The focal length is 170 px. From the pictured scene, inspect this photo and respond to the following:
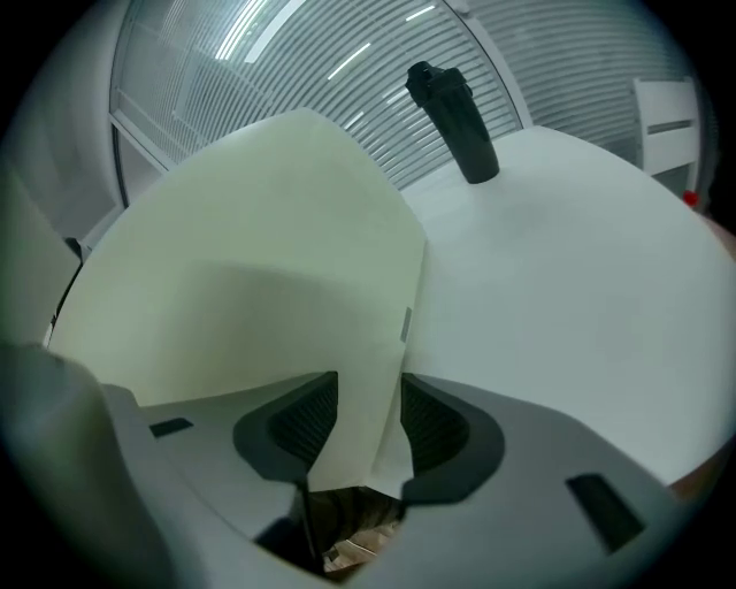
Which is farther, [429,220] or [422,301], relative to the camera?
[429,220]

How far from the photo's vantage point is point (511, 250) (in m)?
0.156

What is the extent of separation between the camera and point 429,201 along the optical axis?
32.5 cm

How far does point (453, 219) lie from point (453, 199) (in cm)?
6.0

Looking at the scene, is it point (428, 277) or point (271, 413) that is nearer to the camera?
point (271, 413)

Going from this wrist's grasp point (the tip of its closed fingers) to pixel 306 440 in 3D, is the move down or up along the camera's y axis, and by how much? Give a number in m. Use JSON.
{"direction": "down", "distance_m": 0.019}

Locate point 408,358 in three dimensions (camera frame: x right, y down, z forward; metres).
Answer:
(0.043, 0.072, 0.177)

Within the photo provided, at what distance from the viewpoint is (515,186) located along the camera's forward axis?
0.188 meters

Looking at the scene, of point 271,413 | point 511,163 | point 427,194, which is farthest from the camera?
point 427,194

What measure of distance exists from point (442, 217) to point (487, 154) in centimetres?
13.3

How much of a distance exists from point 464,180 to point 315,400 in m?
0.404

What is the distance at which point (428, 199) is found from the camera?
33.2cm

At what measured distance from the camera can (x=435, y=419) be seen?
6.6 centimetres

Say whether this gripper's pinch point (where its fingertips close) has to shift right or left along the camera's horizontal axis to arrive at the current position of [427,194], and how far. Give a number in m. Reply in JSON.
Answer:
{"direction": "right", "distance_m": 0.136}

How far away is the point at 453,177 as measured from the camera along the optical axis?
0.312 metres

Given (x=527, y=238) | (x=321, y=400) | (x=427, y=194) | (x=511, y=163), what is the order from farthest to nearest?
(x=427, y=194) → (x=511, y=163) → (x=527, y=238) → (x=321, y=400)

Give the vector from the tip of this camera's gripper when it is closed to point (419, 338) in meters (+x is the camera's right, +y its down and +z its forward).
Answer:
(0.061, -0.002, 0.074)

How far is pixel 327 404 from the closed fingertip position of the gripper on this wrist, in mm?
29

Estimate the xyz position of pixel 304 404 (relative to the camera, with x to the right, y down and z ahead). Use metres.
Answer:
(-0.029, 0.051, 0.067)

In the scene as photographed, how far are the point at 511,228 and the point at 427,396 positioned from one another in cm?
21.1

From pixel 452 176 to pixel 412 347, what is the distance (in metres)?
0.367

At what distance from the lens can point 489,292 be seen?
152 mm

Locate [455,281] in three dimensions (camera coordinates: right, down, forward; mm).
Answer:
(99, -11, 186)

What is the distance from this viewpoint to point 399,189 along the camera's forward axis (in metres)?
0.476

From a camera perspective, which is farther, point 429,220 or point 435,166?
point 435,166

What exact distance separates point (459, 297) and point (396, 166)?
0.444 m

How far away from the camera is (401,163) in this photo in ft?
1.382
